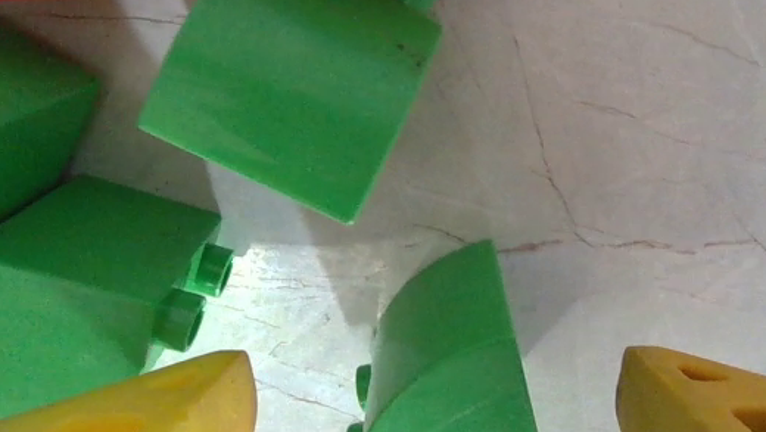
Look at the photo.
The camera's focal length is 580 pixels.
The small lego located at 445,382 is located 3 millimeters from the end effector's fingertips.
